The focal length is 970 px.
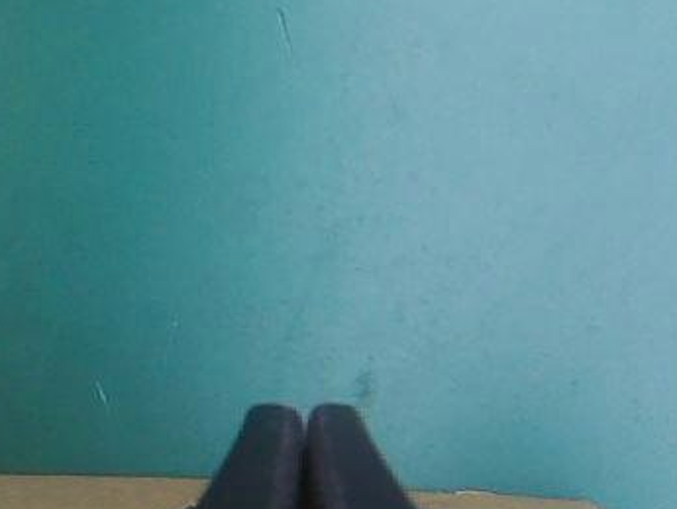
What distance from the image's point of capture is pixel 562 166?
333 mm

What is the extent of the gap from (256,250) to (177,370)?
51 millimetres

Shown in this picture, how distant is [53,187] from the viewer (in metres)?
0.365

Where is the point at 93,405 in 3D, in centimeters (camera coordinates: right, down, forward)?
(-8.8, 5.4, 34.6)

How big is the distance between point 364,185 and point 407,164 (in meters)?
0.017

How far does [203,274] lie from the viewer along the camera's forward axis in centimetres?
34.8

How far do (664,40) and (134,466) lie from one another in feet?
0.765

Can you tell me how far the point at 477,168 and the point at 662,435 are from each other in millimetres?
104

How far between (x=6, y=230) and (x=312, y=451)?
29.0 centimetres

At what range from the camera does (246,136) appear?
1.169 ft

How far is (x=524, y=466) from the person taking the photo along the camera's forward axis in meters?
0.316

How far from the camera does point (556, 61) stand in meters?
0.341

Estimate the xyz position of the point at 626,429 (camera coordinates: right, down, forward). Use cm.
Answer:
(9.0, 5.5, 31.3)

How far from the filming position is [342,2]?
1.182ft

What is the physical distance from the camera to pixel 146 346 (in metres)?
0.347

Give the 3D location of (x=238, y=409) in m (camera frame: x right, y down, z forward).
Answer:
(-0.035, 0.054, 0.337)

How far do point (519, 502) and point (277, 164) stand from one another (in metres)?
0.142

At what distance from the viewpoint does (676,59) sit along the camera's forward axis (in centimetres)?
33.1
